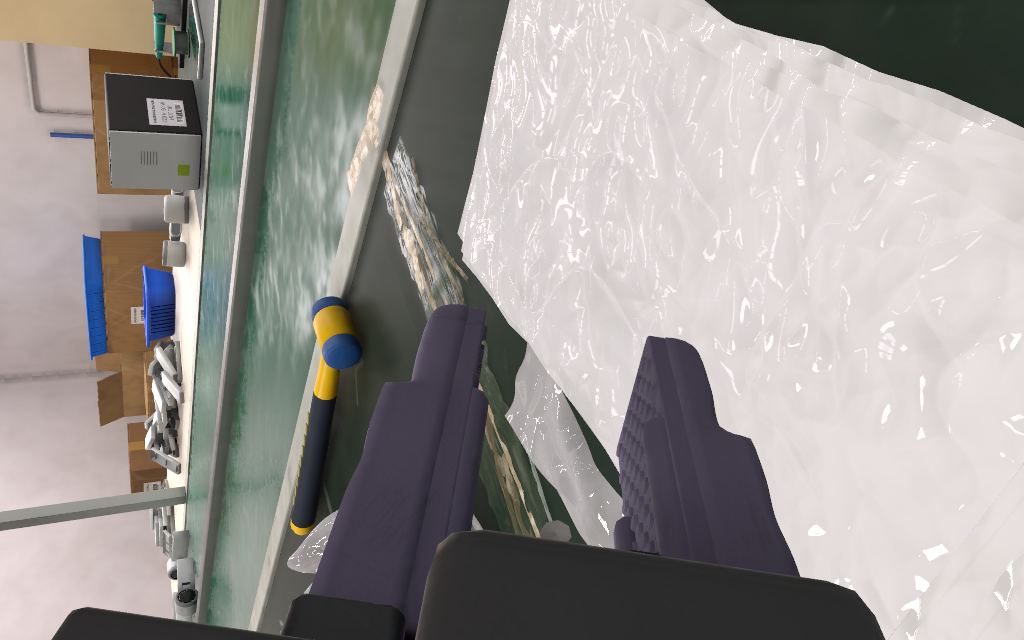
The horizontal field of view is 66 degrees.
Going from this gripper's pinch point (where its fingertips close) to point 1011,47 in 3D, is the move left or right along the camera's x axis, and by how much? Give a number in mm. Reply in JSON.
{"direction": "right", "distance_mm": 93}

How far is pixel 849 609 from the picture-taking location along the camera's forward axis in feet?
0.175

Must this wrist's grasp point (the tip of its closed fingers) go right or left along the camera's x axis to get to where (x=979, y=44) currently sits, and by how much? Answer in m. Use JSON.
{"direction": "right", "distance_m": 0.090}

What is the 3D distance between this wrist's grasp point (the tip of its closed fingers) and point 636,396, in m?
0.017

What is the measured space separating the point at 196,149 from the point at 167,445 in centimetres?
119.7

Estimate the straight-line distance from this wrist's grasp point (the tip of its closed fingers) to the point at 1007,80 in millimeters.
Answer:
111

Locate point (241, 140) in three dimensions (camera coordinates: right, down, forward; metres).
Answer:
(-0.361, -0.239, 1.044)

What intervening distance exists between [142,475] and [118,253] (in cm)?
109.4

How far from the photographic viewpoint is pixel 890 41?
183 millimetres

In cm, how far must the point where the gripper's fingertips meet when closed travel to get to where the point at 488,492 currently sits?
24.9

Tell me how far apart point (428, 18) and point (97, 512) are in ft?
6.818

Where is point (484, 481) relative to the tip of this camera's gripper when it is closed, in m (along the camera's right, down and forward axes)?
(-0.023, 0.070, 0.241)

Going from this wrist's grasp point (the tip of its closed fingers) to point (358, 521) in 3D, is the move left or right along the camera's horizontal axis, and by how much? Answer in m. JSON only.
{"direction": "left", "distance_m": 0.027}

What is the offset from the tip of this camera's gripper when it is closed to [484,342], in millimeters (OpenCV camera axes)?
(-22, -1, 232)

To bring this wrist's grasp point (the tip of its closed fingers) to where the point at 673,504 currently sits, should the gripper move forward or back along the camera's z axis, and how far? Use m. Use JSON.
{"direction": "back", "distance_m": 0.048}

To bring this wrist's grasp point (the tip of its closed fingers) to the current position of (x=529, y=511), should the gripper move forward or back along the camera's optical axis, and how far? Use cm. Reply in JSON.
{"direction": "forward", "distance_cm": 19.8}

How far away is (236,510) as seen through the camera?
1284 millimetres

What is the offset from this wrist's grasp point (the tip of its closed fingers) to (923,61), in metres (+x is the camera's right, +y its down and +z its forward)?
(0.084, -0.070, 0.019)

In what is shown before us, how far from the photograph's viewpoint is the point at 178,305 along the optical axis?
81.42 inches

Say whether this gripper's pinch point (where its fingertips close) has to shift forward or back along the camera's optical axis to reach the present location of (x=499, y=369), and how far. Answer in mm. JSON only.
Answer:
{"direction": "forward", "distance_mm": 219}
